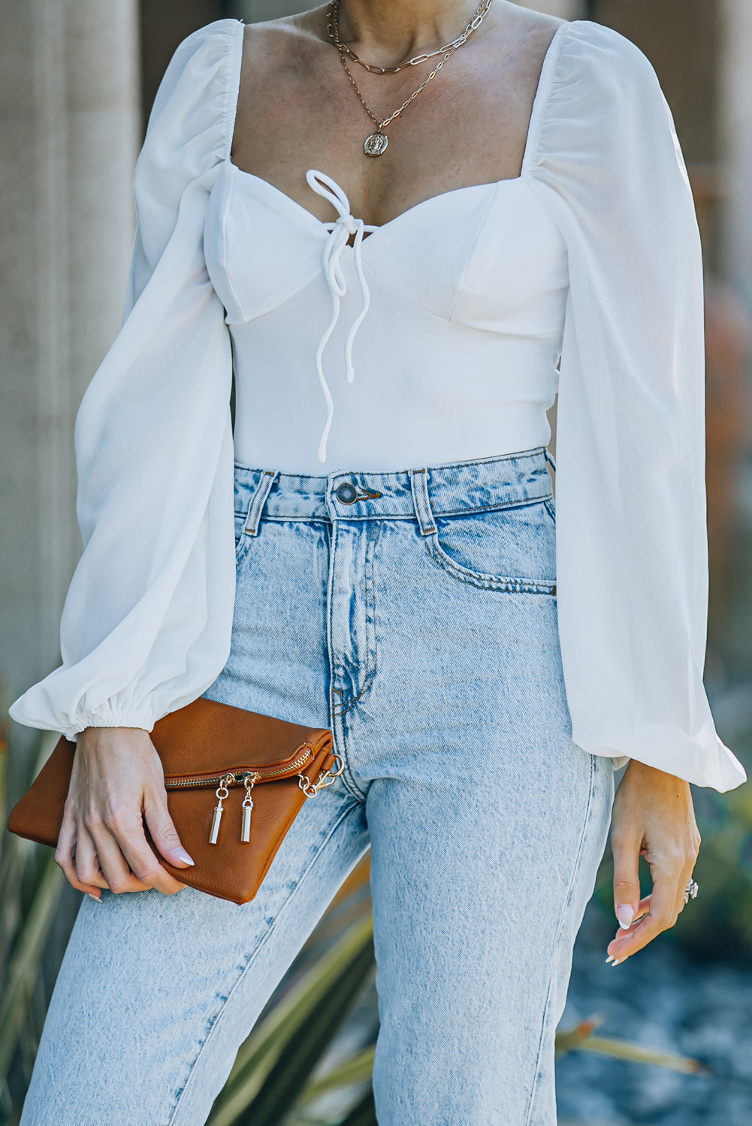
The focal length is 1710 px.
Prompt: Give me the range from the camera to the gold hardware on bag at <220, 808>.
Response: 126.7 centimeters

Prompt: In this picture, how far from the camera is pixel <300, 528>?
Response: 130.9 centimeters

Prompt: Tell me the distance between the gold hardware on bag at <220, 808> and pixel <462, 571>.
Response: 25.2 centimeters

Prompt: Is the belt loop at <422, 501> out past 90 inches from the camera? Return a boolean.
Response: false

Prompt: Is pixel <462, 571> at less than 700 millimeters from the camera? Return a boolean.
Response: false

